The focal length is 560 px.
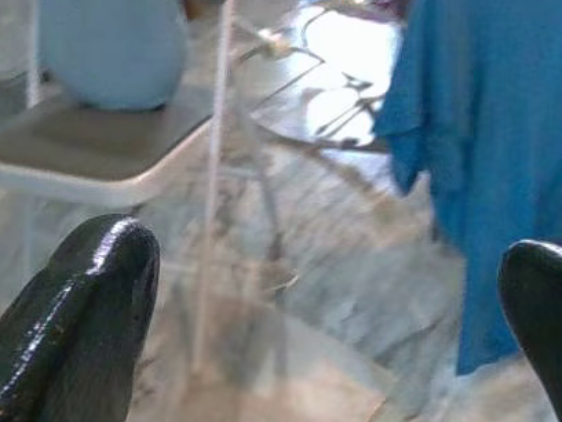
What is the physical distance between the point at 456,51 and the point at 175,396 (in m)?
0.727

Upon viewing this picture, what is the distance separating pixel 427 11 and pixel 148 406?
0.761 meters

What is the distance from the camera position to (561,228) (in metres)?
0.679

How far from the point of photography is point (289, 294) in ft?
3.617

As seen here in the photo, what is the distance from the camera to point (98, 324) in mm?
72

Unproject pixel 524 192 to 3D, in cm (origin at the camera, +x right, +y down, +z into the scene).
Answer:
(26.0, -2.0, 58.5)

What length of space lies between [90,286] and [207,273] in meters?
0.881

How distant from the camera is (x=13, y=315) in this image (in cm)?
6.9

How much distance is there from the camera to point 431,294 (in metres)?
1.071

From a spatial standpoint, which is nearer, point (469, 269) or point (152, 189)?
point (469, 269)

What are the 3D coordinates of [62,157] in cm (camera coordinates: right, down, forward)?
(-31.9, -7.7, 82.8)

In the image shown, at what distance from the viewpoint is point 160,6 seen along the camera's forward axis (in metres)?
0.865

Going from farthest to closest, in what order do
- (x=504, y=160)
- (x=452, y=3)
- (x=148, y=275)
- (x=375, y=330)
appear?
(x=375, y=330) > (x=504, y=160) > (x=452, y=3) > (x=148, y=275)

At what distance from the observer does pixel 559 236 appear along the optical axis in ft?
2.245

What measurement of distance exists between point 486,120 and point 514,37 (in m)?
0.079

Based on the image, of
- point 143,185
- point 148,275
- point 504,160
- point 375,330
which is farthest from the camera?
point 375,330

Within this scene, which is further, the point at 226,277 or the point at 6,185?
the point at 226,277

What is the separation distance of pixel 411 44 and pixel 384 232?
2.594 feet

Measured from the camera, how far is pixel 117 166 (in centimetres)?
79.6

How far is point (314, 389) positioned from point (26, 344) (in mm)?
914

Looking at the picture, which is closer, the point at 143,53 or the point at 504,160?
the point at 504,160

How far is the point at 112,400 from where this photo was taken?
0.260 feet

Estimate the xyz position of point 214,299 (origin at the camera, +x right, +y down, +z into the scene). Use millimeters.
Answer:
(-132, 177, 1109)
